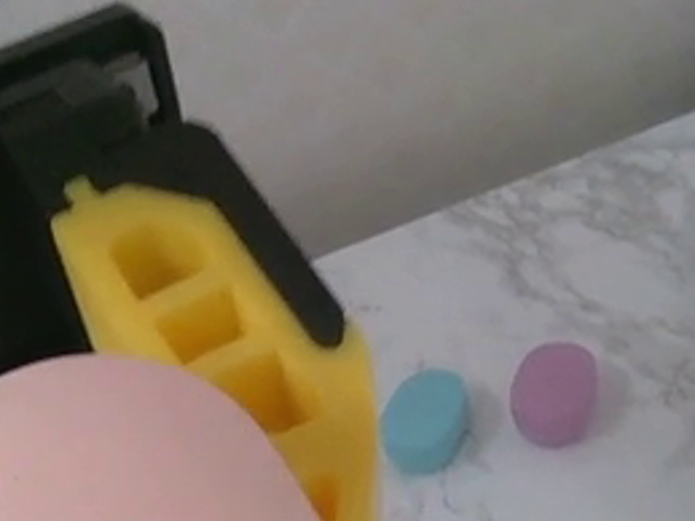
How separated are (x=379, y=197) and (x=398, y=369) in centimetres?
21.7

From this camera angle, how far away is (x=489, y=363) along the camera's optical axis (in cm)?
61.4

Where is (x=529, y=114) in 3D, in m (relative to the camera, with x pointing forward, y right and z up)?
(0.821, 0.136, 0.108)

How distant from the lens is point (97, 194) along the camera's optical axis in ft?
0.45

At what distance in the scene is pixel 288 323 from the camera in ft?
0.42

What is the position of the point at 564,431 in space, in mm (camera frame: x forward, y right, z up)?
(541, 111, -87)

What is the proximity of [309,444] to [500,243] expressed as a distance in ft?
1.95

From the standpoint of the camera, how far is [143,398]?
0.10 m

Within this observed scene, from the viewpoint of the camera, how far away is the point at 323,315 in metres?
0.13

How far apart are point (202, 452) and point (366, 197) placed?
2.360 ft

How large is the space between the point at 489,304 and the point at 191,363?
1.779ft

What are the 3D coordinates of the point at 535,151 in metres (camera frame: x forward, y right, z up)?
(0.841, 0.144, 0.082)

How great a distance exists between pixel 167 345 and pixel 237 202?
0.077ft

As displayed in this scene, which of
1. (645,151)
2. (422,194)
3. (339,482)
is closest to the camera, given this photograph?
(339,482)

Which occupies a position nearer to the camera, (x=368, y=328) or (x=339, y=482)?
(x=339, y=482)

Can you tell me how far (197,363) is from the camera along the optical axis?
0.412 ft

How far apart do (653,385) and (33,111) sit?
0.48m

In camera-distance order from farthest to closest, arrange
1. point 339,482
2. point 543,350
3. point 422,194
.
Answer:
point 422,194 > point 543,350 > point 339,482

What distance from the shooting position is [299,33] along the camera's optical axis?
72.3cm

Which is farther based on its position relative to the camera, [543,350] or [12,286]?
[543,350]

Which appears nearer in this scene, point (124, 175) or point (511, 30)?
point (124, 175)

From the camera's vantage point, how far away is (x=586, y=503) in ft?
1.69

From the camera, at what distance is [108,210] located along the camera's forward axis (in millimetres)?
135
